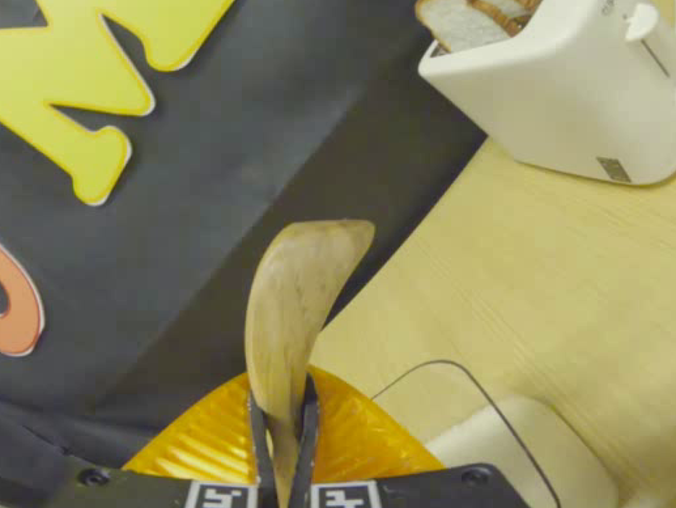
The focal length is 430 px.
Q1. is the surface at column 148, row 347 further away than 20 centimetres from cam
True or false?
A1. true

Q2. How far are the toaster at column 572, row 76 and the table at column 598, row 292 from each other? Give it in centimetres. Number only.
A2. 17.7

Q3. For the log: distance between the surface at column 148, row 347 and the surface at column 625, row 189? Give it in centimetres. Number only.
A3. 64.5

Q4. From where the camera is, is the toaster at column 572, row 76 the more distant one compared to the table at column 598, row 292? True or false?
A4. false

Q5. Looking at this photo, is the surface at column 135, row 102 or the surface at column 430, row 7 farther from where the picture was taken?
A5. surface at column 135, row 102

